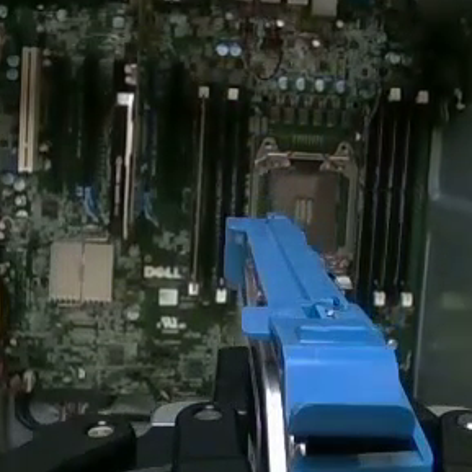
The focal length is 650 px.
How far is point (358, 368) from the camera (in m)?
0.11
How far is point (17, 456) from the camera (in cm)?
9.9
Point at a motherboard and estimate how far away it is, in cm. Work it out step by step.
Location: (324, 121)
Opposite edges: (201, 12), (208, 390)
Span in pixels = sqrt((208 - 201)^2 + (390 - 12)^2) = 378 px
True span: about 28.2 cm
Depth = focal length * true span / span in pixels = 650 * 28.2 / 378 = 48.5 cm
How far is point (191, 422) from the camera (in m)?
0.11
